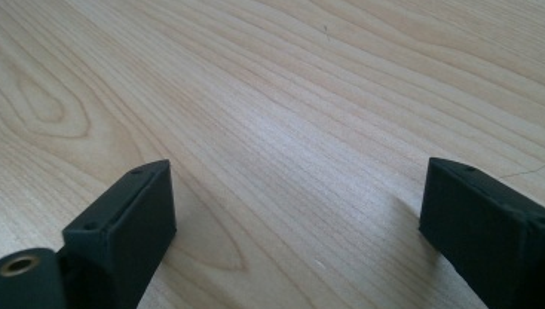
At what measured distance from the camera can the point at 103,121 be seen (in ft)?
0.399

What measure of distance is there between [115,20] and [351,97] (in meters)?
0.115

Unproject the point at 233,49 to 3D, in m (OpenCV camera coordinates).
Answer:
(-0.017, -0.046, 0.141)

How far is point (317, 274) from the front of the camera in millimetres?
97

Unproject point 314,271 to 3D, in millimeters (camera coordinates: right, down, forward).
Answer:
(12, 35, 97)

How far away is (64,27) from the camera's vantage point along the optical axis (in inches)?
5.78

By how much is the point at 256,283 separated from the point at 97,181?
63 millimetres

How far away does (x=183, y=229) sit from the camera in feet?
0.338

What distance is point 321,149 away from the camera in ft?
0.385

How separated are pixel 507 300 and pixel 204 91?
0.113m

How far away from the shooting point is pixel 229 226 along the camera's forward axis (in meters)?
0.103

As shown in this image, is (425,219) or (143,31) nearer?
(425,219)

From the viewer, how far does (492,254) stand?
66 millimetres

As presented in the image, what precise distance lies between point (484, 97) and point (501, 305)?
9.3 cm

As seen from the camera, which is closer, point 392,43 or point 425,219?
point 425,219

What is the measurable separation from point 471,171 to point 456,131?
5.0 cm

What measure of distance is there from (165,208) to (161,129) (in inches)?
1.88

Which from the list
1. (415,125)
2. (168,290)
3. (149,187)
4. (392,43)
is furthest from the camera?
(392,43)

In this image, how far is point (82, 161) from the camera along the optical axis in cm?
11.2

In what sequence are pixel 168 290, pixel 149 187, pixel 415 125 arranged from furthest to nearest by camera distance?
pixel 415 125, pixel 168 290, pixel 149 187

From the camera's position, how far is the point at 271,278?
96 mm

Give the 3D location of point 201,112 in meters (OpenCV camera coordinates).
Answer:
(-0.028, -0.016, 0.125)

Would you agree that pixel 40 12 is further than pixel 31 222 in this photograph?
Yes
